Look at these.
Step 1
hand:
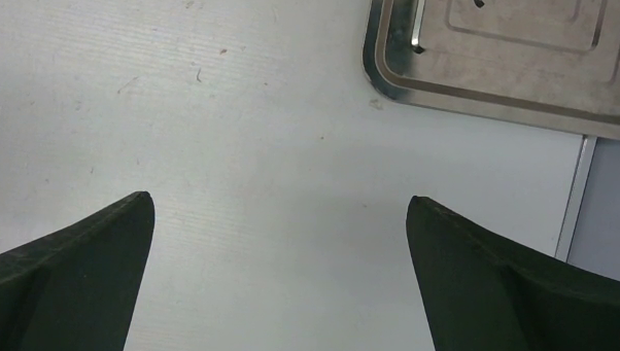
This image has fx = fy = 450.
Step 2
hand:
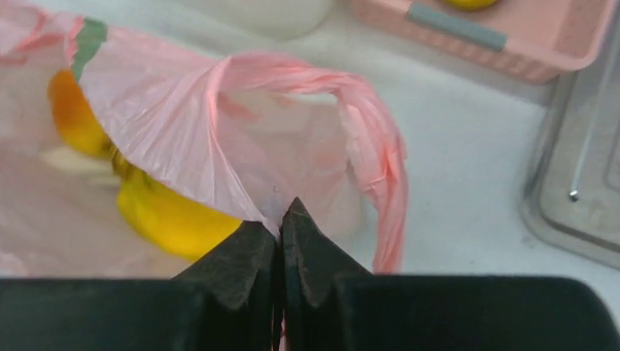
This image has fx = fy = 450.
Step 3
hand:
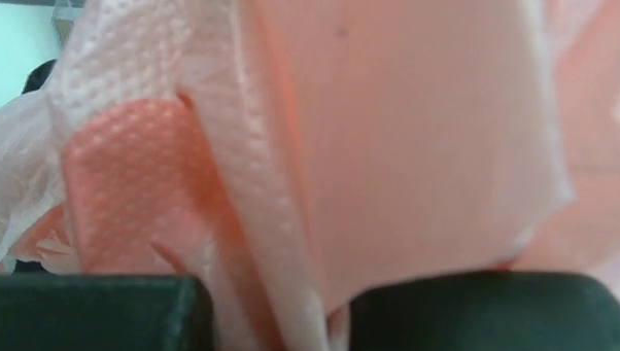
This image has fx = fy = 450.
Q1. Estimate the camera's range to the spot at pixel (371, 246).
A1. ~5.8 centimetres.

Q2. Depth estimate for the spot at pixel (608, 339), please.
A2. ~3.3 centimetres.

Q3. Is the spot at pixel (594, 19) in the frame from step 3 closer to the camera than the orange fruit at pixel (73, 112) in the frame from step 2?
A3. Yes.

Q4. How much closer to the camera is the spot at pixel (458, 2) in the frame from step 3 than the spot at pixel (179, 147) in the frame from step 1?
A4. 30.6 centimetres.

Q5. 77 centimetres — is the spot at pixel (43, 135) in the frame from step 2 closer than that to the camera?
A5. Yes.

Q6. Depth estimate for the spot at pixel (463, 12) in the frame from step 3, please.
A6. ~5.8 centimetres.

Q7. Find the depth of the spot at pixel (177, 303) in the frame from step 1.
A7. ~38.4 centimetres.

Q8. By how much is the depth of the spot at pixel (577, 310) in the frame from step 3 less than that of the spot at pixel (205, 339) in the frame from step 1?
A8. 35.8 centimetres.

